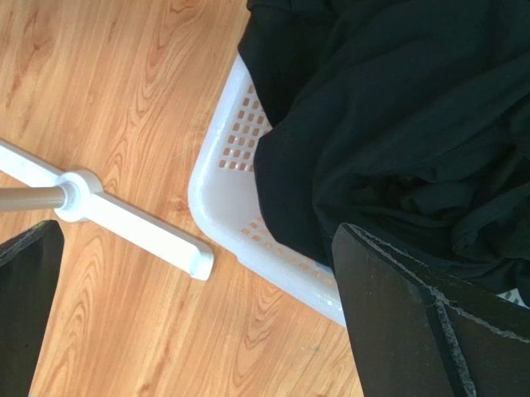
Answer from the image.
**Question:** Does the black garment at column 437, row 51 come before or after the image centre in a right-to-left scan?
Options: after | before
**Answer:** before

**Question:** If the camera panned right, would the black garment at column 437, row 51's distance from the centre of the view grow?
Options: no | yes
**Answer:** no

